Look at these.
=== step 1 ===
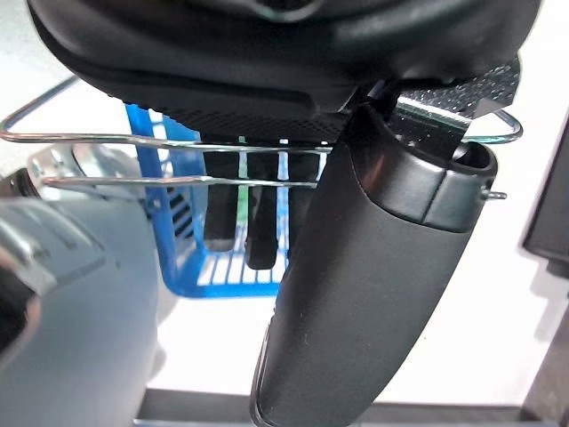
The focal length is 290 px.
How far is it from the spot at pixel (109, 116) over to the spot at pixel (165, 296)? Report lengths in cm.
The distance is about 35.0 cm.
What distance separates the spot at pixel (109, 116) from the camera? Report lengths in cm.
About 49.1 cm.
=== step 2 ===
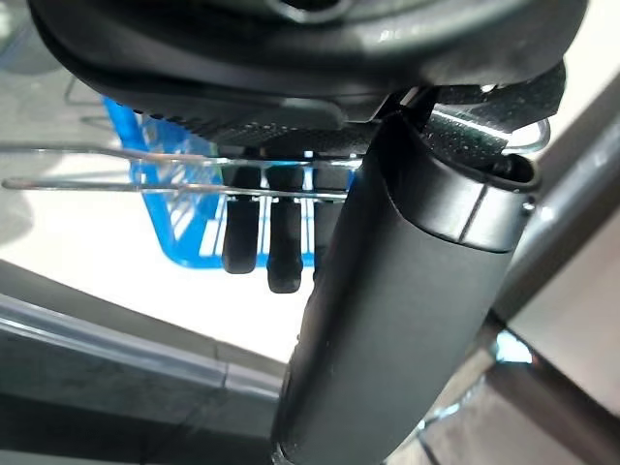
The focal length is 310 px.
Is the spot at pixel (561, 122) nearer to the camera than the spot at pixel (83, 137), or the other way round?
The spot at pixel (83, 137) sits closer.
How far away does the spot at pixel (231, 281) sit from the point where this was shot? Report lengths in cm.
71.7 cm or so.
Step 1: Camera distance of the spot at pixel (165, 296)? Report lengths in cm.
The spot at pixel (165, 296) sits about 58.4 cm away.
